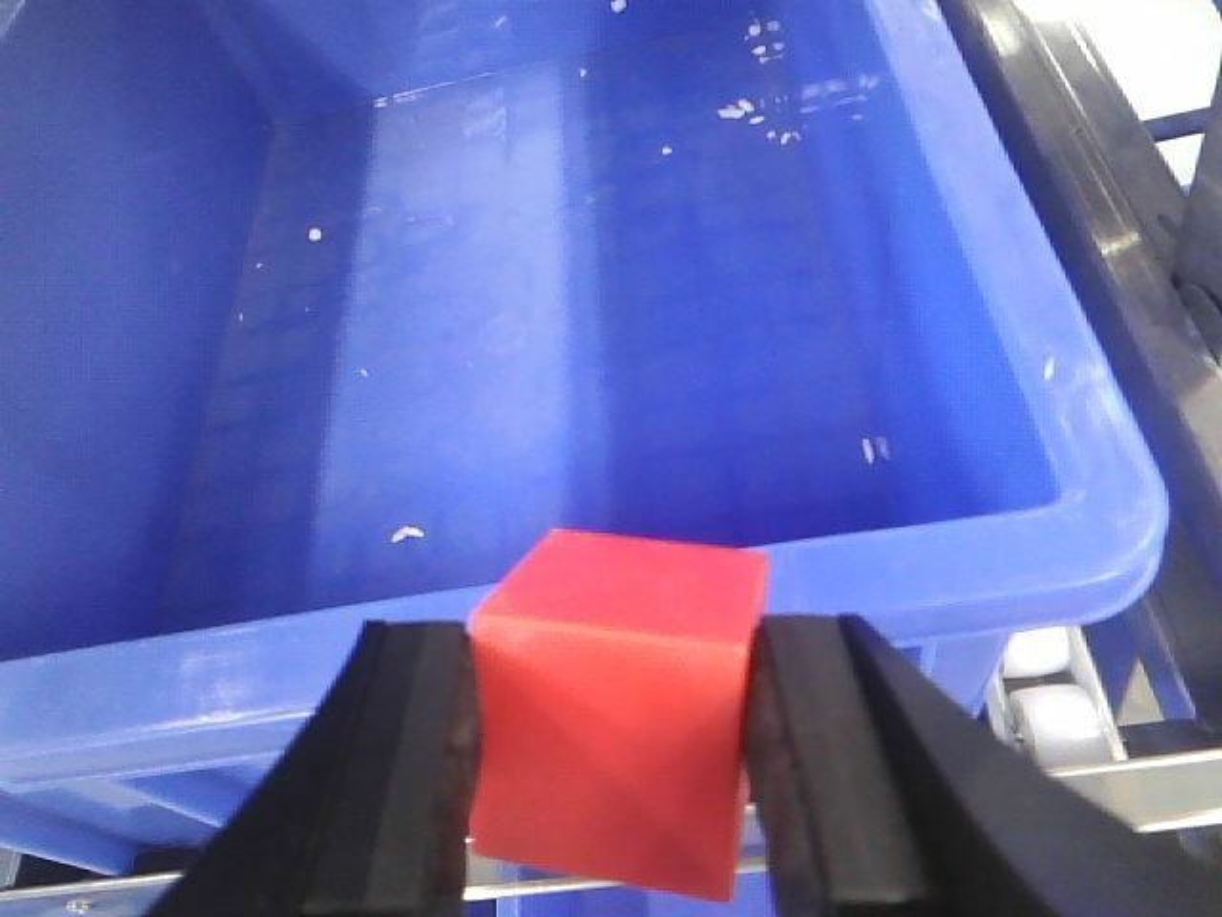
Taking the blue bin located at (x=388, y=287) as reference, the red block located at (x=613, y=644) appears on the right side in the photo.
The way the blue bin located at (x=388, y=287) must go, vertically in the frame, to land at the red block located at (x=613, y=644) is down.
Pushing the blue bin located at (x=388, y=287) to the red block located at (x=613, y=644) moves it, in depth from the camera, closer
